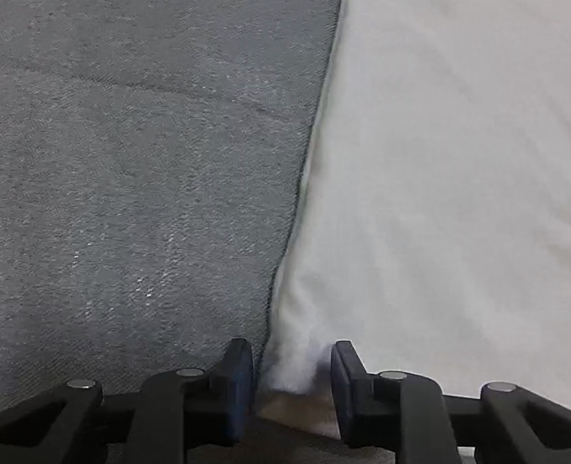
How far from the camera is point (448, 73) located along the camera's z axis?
21.5 centimetres

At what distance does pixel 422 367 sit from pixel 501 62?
0.155 m

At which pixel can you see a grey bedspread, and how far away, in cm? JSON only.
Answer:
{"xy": [39, 84], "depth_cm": 17.3}

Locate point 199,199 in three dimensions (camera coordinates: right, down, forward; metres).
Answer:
(-0.032, -0.012, 0.180)

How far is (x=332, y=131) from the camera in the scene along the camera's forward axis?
19.5 cm

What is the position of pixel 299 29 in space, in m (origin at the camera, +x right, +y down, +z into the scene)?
(0.006, -0.087, 0.203)

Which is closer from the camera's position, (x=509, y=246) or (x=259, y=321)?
(x=259, y=321)

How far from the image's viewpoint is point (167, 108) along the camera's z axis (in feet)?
0.601

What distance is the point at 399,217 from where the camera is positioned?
19.6 cm

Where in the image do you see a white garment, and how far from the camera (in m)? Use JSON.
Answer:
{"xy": [541, 104], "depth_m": 0.228}

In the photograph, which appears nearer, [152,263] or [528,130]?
[152,263]

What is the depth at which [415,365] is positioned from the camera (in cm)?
18.7

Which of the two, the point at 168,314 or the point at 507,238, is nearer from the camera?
the point at 168,314

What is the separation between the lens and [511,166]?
8.47 inches

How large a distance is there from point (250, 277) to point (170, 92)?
7.8 cm

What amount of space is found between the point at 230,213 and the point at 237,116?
3.9 centimetres

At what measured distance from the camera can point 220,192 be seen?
7.18 inches

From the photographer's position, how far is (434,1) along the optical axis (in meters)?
0.221

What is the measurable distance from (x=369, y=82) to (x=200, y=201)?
0.288 ft
